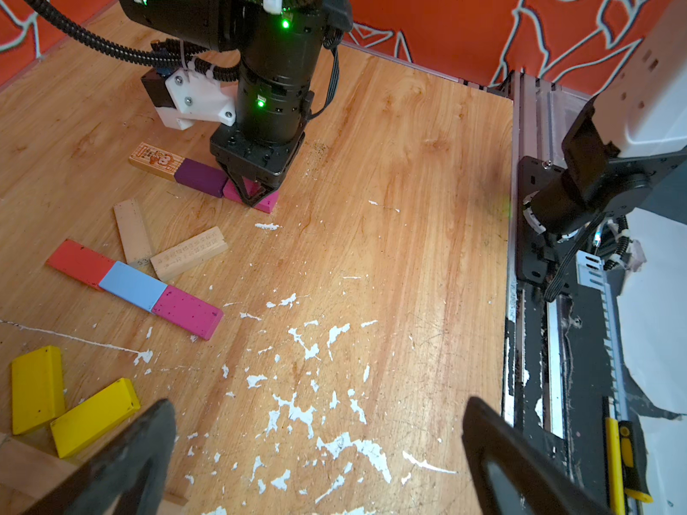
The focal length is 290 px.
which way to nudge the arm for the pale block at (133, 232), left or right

Left.

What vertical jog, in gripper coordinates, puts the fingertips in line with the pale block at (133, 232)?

Down: 1.5 inches.

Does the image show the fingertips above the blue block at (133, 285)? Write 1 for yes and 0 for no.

0.

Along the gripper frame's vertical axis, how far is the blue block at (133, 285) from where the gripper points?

Down: 2.9 inches.

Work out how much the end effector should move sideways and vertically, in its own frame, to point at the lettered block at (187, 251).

Left: 5.5 inches / down: 2.1 inches.

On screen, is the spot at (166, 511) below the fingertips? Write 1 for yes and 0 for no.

1.

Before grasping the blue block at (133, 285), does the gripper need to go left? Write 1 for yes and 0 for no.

1

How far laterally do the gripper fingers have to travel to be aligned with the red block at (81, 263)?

Left: 9.5 inches.

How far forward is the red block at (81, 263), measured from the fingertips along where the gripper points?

7.6 inches.

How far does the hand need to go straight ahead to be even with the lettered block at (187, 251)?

8.4 inches.

